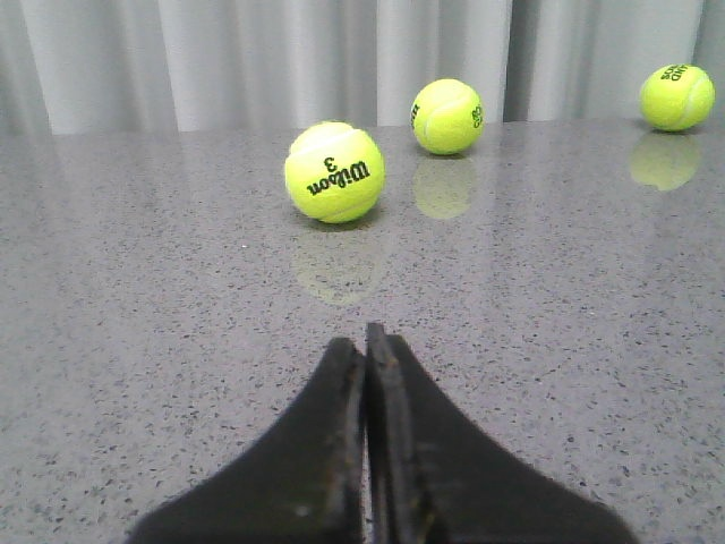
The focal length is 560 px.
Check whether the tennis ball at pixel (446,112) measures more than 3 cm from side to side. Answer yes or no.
Yes

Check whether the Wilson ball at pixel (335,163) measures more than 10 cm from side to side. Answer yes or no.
No

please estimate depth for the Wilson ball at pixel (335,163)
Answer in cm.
Approx. 34.7 cm

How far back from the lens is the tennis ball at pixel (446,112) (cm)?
Approx. 47.4 cm

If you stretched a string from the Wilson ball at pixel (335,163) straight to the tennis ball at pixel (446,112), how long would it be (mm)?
Approx. 167 mm

